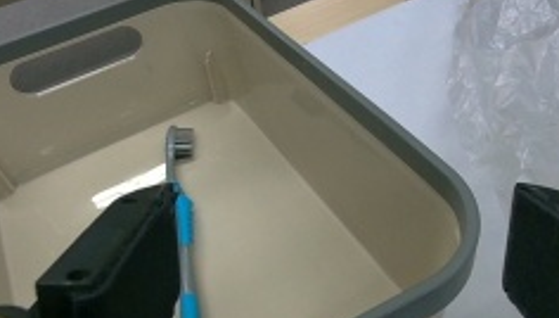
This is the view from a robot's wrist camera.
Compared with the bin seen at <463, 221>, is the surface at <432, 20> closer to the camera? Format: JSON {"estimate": false}
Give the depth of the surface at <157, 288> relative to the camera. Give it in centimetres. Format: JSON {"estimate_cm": 8.8}
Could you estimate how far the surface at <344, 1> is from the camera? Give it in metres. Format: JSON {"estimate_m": 0.511}
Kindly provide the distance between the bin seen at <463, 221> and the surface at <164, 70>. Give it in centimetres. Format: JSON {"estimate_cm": 24.7}
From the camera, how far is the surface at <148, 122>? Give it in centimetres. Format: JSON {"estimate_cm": 36.7}
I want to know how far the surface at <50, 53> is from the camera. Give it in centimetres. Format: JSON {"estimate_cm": 33.4}
